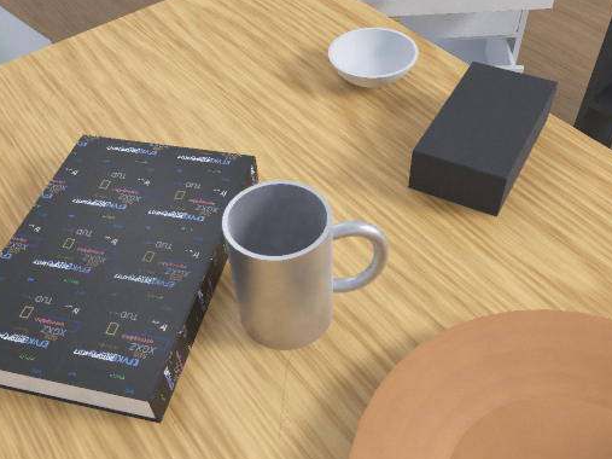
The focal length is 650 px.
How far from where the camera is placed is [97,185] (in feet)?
1.669

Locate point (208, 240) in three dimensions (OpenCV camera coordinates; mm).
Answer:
(-70, 8, 464)

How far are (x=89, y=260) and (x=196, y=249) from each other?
0.076m

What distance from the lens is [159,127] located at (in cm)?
60.1

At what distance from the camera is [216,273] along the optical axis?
468 mm

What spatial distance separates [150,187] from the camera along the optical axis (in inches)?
19.86

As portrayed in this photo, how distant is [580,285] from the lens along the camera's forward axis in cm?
46.0

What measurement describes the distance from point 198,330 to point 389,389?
0.459ft

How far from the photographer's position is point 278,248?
0.450 m

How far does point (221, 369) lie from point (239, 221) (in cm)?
9.9

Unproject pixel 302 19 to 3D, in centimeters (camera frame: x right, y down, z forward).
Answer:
(-0.5, -22.3, 71.7)

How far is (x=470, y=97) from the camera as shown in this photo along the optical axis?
546mm

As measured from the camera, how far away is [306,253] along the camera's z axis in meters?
0.367

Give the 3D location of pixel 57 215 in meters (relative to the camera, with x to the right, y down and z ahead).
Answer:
(-0.188, -0.010, 0.488)

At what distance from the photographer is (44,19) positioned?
2.433 metres
